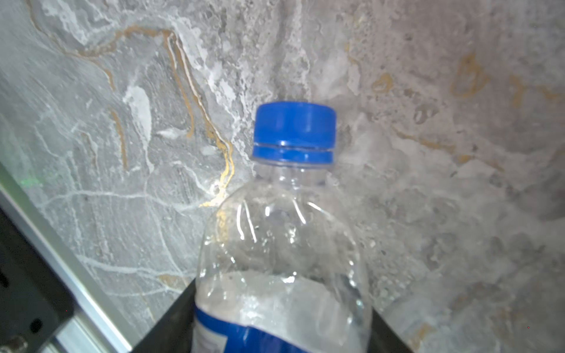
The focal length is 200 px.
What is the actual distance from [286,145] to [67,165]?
130mm

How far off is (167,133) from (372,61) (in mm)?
104

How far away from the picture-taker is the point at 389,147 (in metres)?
0.089

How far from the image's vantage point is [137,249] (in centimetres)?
11.2

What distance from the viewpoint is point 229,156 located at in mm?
100

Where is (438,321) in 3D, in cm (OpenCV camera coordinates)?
(7.9, 6.5, 9.2)

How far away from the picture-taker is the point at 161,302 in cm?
11.2

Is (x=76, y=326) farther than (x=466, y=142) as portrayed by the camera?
Yes

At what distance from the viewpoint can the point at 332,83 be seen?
9.0 centimetres

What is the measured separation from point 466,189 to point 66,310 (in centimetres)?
22.0

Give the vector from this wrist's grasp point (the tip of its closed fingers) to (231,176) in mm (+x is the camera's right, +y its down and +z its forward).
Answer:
(-18, -49, 6)

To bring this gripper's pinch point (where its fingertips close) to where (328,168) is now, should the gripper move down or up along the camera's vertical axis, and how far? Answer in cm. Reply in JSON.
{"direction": "up", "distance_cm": 5.2}

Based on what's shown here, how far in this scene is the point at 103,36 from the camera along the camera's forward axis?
10.5 cm

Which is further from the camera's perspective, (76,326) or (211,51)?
(76,326)

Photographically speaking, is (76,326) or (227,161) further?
(76,326)

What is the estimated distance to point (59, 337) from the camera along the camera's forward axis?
0.408 feet

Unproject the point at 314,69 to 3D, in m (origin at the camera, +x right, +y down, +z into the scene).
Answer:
(0.021, -0.045, 0.091)

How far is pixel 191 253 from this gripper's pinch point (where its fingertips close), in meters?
0.044

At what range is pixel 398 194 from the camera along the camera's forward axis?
9.0 centimetres

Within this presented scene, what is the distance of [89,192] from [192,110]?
0.251ft

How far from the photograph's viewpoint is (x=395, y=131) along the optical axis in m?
0.088

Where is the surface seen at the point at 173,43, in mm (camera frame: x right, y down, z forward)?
(-48, -62, 100)

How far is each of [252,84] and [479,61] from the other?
96 millimetres

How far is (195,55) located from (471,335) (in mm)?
180

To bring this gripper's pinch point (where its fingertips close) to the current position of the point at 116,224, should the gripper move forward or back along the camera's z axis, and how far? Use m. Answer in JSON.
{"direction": "forward", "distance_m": 0.018}
